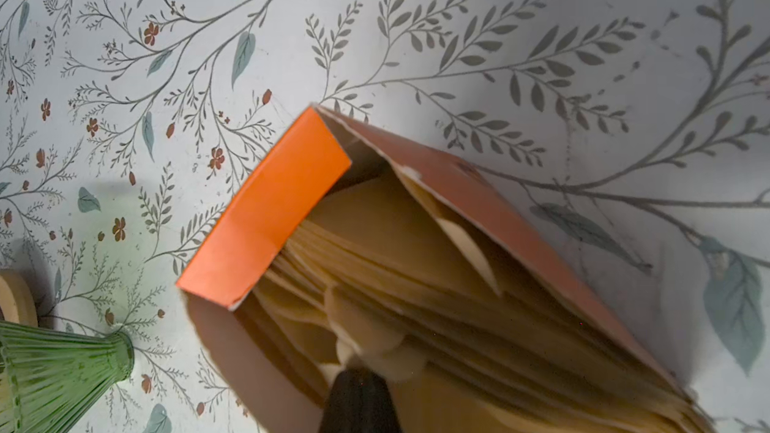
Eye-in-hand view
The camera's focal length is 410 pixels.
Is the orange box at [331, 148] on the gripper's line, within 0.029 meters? nope
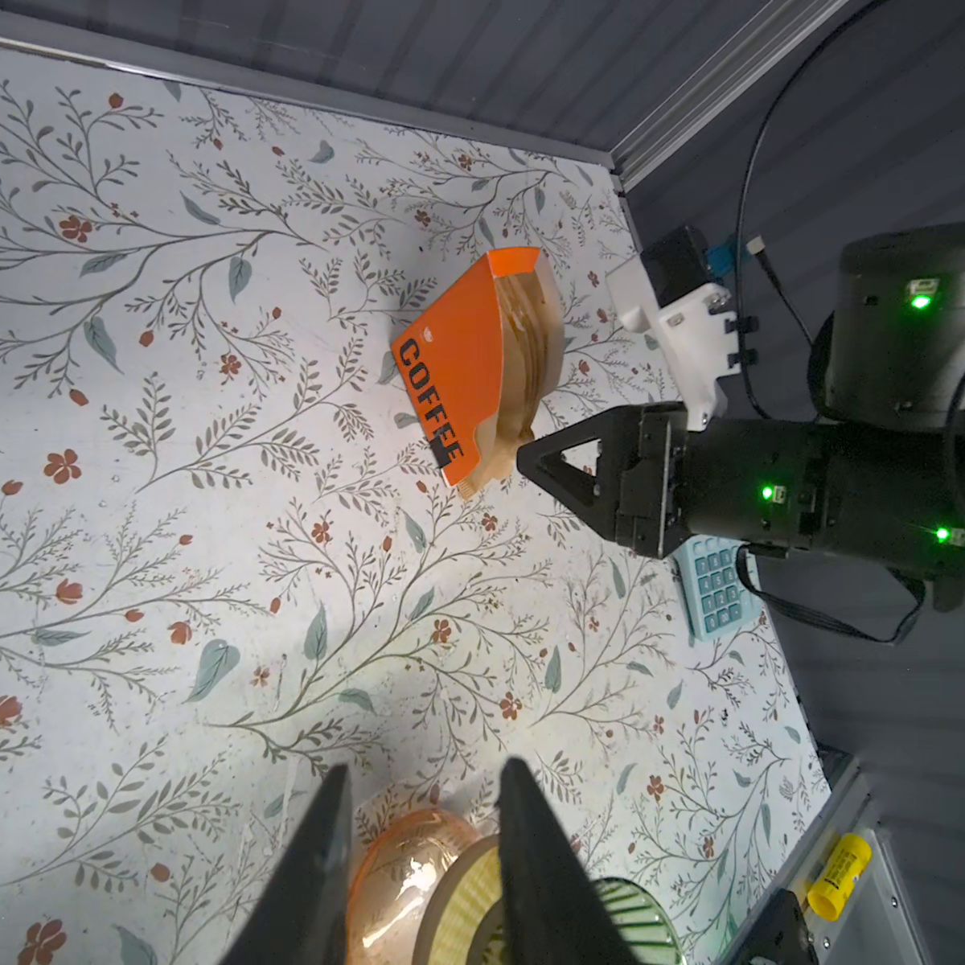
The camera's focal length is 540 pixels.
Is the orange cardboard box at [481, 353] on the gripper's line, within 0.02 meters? nope
